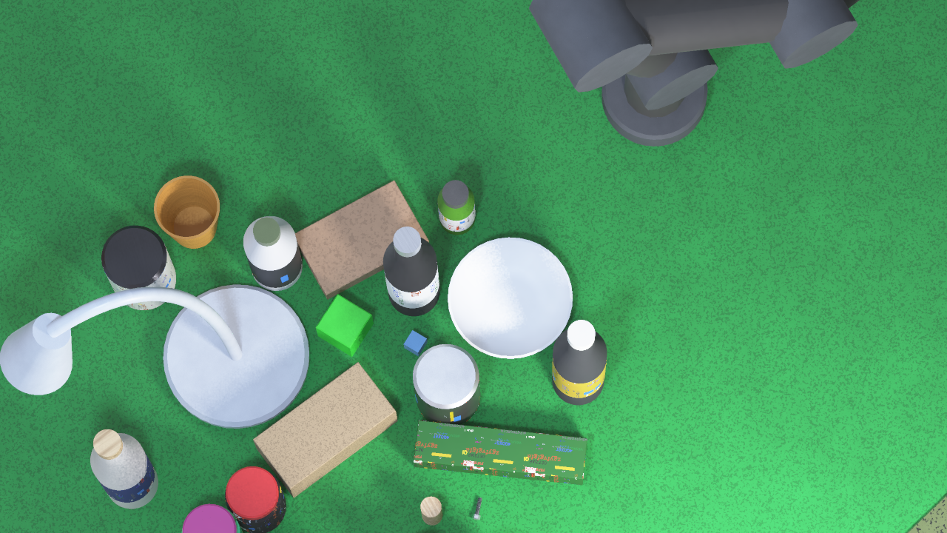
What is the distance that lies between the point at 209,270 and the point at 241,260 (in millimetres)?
39

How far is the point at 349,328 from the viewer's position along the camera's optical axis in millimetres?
3777

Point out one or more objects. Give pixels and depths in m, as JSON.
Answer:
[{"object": "bottle", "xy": [273, 253], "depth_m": 3.715}, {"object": "cup", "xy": [188, 211], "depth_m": 3.858}]

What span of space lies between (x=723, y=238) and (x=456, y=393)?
0.386m

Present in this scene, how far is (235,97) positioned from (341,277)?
0.259 metres

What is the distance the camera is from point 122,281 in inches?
146.82

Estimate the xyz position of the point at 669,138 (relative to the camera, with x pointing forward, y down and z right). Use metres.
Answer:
(3.844, -0.149, 0.227)

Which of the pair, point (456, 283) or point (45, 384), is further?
point (456, 283)

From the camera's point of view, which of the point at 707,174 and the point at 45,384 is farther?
the point at 707,174

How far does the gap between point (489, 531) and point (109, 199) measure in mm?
590

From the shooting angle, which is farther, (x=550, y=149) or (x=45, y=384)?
(x=550, y=149)

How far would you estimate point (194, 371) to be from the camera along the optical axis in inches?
149.48

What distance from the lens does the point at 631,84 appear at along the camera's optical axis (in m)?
3.775

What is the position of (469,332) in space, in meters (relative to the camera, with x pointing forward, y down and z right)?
(3.800, 0.076, -0.005)

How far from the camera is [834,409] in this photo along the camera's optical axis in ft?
12.441

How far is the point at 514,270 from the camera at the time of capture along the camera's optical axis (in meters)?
3.834

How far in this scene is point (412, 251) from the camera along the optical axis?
3607mm

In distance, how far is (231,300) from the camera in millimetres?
3817
